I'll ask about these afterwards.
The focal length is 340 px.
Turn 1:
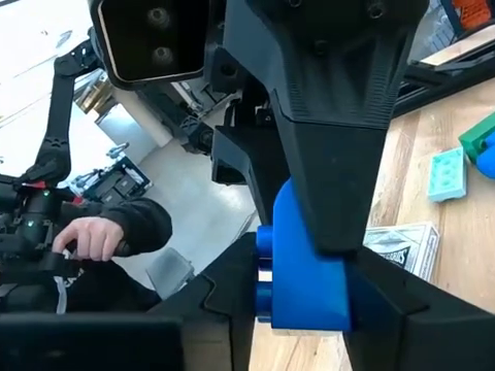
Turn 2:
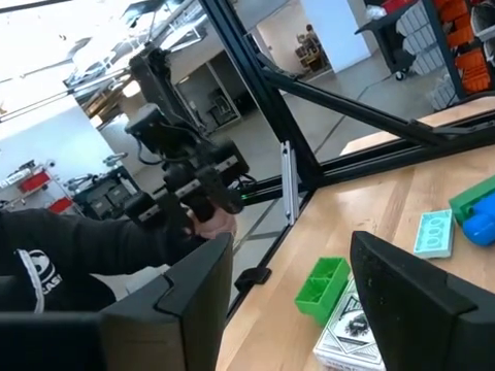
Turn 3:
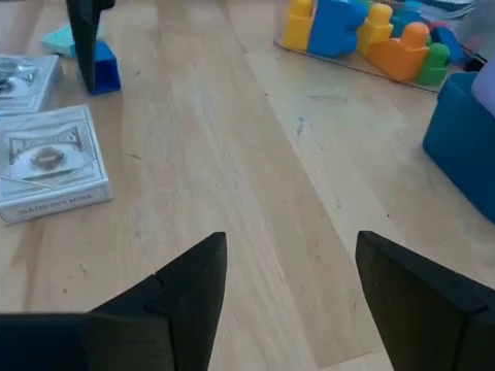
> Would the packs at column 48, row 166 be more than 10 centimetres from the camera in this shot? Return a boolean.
True
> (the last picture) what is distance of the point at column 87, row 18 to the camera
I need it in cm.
20.4 centimetres.
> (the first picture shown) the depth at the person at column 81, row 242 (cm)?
51.9 centimetres.
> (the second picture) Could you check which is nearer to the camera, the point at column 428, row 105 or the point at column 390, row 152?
The point at column 390, row 152.
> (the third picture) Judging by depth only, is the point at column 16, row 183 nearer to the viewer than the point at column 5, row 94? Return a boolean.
True
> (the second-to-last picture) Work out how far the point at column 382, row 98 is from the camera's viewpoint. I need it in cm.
332.6 centimetres.
